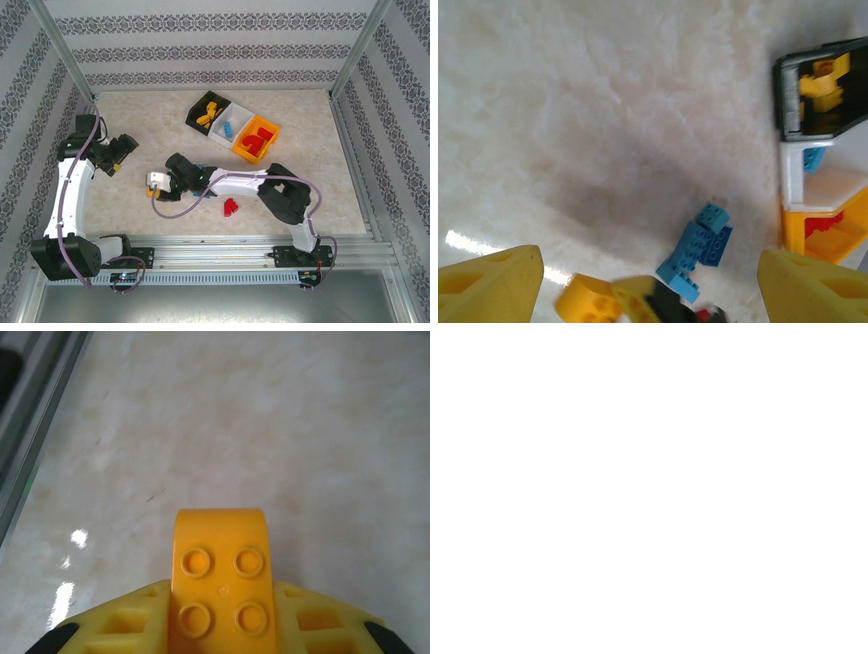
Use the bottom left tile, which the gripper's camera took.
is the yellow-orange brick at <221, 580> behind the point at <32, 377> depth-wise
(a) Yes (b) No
(b) No
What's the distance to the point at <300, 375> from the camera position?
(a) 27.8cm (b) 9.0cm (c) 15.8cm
(a) 27.8cm
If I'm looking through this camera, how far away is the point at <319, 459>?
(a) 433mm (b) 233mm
(b) 233mm
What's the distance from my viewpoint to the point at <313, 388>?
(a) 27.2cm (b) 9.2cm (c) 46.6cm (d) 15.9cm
(a) 27.2cm
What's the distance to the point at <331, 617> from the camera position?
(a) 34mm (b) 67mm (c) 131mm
(b) 67mm
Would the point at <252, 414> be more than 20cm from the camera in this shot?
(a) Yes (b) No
(a) Yes
